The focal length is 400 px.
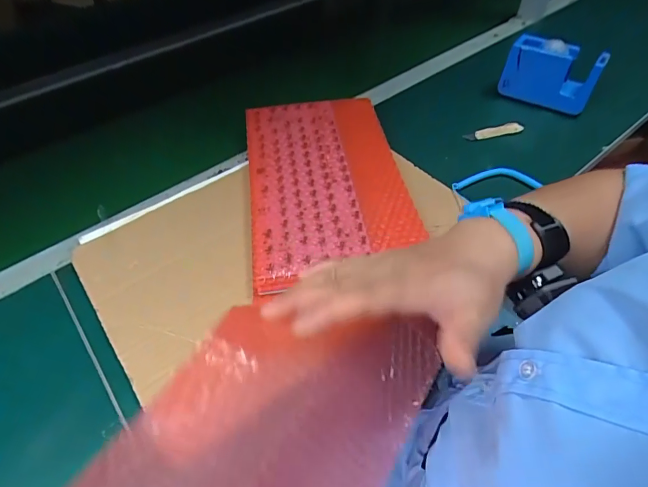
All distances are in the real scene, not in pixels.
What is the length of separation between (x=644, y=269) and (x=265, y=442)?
25.2cm

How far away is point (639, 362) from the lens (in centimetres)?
20.4

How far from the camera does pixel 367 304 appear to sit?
0.775 ft

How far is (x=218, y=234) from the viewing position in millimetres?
477

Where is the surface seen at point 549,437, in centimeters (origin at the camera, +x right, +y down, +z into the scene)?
(11.6, 10.0, 20.5)

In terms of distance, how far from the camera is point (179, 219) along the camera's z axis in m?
0.48

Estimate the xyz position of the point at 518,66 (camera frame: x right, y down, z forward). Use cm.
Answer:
(30.3, -27.6, 62.1)

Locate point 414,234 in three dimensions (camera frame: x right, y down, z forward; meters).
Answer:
(0.097, -0.009, 0.427)

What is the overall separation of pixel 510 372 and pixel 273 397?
15.3 cm

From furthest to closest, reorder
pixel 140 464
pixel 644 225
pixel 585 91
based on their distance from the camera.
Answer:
pixel 585 91
pixel 644 225
pixel 140 464

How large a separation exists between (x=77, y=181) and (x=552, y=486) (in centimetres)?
80.5

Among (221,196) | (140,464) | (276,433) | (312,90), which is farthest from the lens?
(312,90)

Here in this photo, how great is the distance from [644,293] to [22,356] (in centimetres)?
50.6

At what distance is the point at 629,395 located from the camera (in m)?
0.20

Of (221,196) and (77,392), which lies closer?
(77,392)

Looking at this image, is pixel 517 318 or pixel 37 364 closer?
pixel 517 318

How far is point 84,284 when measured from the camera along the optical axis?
16.85 inches

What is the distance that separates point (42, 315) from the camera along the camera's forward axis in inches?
16.29

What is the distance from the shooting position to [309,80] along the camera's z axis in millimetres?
1035

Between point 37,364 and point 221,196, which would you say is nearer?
point 37,364

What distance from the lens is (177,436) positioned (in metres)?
0.19

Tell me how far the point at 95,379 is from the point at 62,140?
0.51 meters
